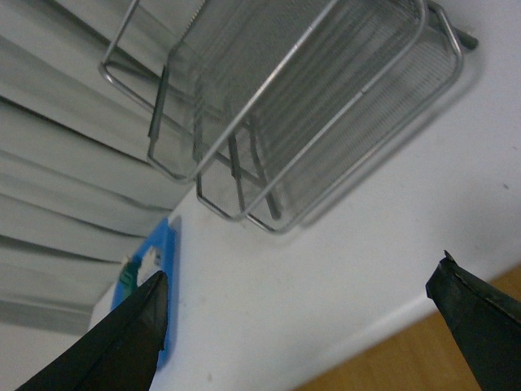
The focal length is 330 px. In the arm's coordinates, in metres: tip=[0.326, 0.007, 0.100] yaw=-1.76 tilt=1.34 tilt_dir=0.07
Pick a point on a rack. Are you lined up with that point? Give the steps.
Rack: at (292, 107)
Spot straight below the gripper: (501, 375)
Gap right in the picture ≈ -0.122 m
Gap up in the picture ≈ 0.395 m
Picture right, in the arm's axes = (cos(yaw), sin(yaw)) = (cos(-1.76), sin(-1.76)) = (-0.188, -0.982)
Picture up, in the arm's axes = (-sin(yaw), cos(yaw)) = (0.982, -0.188)
Move = gap right × picture right + gap up × picture up = -0.122 × (-0.188, -0.982) + 0.395 × (0.982, -0.188) = (0.411, 0.046) m
Goal = tip + move = (0.326, 0.007) + (0.411, 0.046) = (0.737, 0.053) m
Distance to move = √(0.411² + 0.046²) = 0.414 m
Lined up (within 0.02 m)? 0.414 ≥ 0.02, so no
